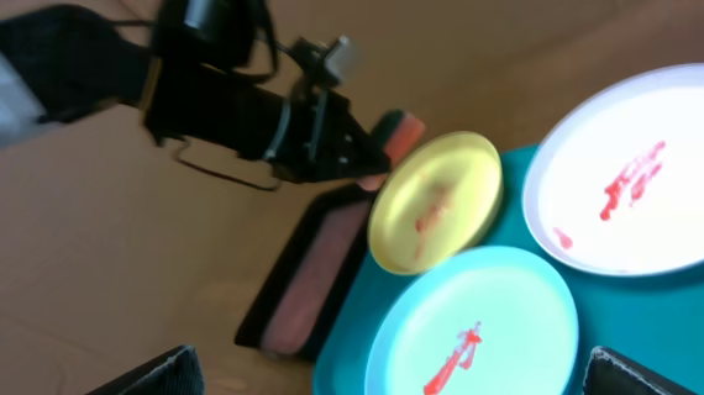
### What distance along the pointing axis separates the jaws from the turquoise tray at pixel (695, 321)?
Approximately 0.120 m.

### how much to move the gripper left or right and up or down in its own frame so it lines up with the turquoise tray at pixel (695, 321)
0.181 m to the right and 0.082 m down.

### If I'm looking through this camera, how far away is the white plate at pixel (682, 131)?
Approximately 0.306 m.

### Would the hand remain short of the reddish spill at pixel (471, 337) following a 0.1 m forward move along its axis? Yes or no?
Yes.

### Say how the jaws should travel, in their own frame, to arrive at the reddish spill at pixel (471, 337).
0.064 m to the right, 0.153 m down and 0.189 m forward.

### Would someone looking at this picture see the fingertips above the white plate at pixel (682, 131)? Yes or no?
No.

